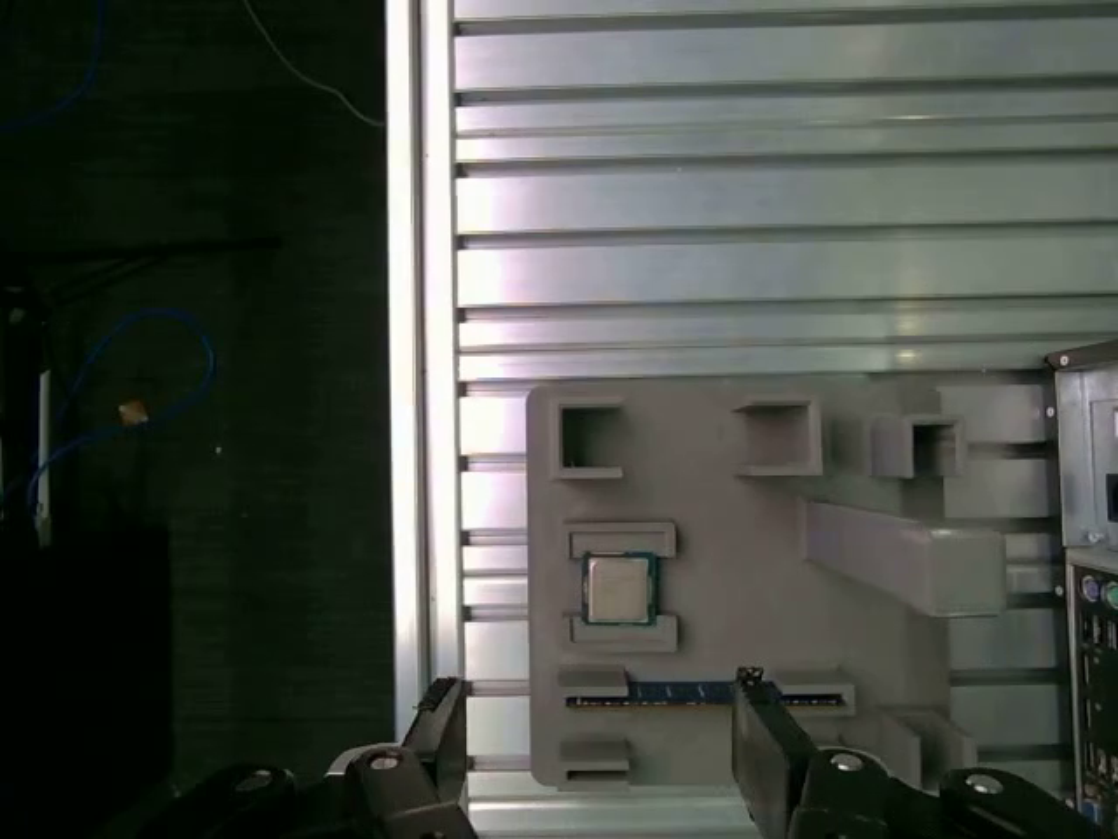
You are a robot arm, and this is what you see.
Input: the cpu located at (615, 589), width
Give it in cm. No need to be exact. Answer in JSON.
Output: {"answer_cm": 4}
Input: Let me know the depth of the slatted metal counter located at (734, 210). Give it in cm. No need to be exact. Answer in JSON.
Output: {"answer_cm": 37}
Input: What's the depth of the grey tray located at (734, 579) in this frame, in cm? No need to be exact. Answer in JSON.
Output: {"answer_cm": 36}
